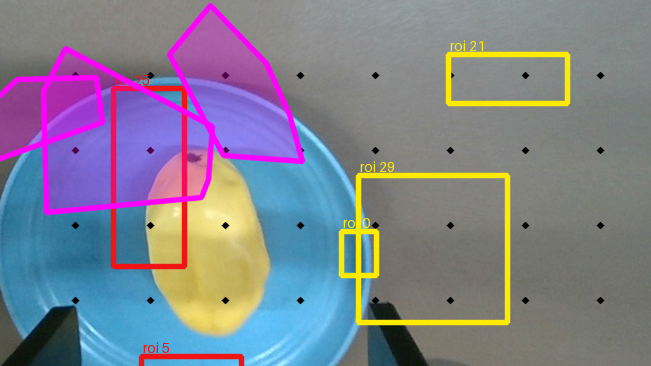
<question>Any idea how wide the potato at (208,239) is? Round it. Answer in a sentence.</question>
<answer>Width-wise, the potato at (208,239) comes in at 5 cm.</answer>
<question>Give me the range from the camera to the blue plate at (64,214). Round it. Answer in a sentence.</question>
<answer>The range from the camera to the blue plate at (64,214) is 27 cm.</answer>
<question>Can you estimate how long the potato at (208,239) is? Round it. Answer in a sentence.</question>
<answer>The true length of the potato at (208,239), not its pixel size, is 8 cm.</answer>
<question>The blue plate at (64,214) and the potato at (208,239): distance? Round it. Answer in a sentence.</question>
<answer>distance from the blue plate at (64,214) to the potato at (208,239) is roughly 11 cm</answer>
